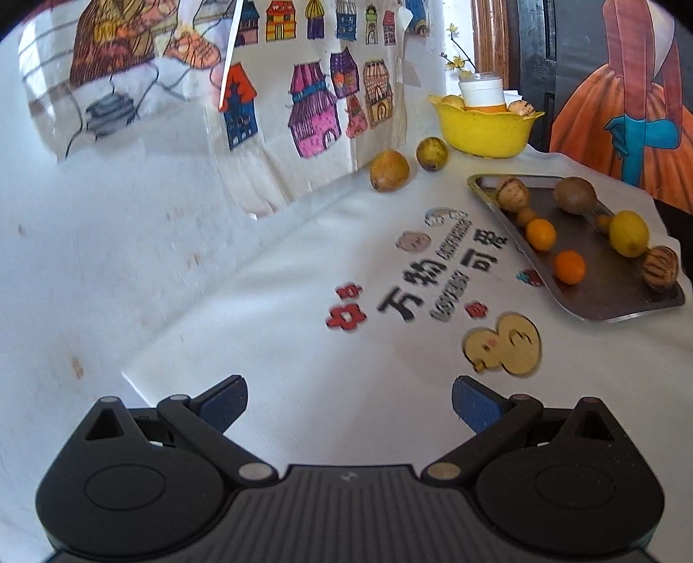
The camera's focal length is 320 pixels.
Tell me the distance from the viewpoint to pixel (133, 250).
I'd estimate 21.7 cm.

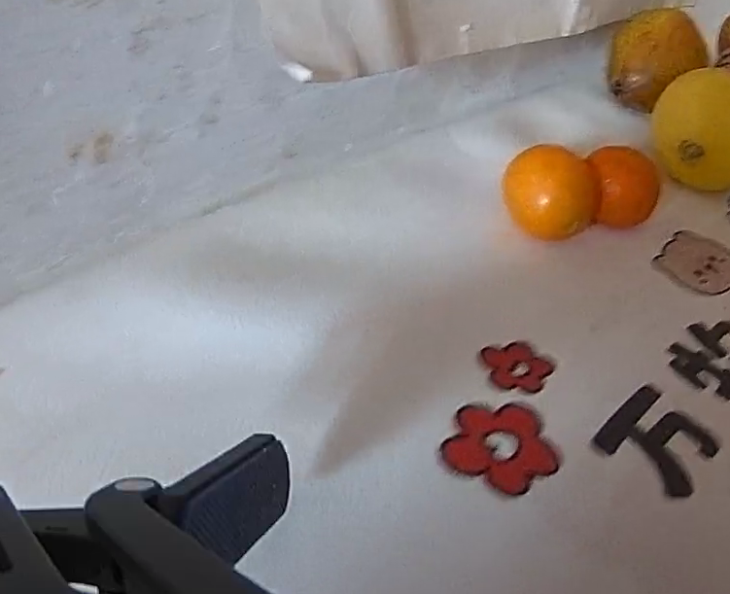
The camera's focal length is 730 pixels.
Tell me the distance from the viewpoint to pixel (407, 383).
I'd estimate 20.1 cm.

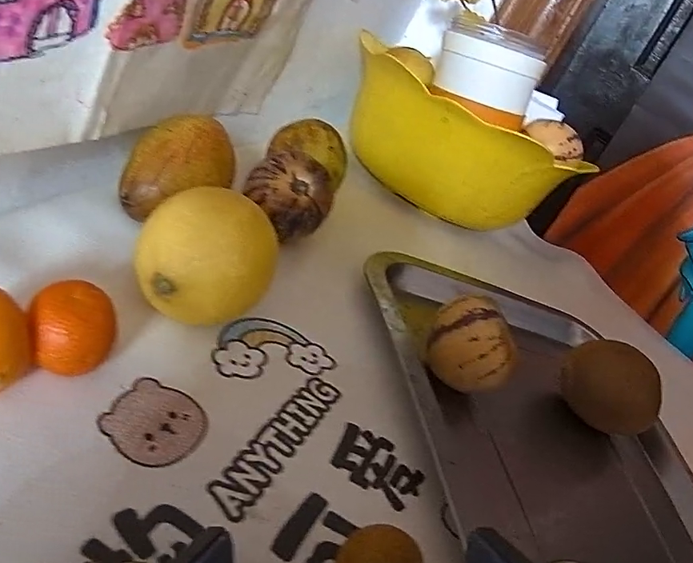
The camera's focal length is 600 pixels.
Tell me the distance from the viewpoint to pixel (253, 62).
I'd estimate 36.1 cm.

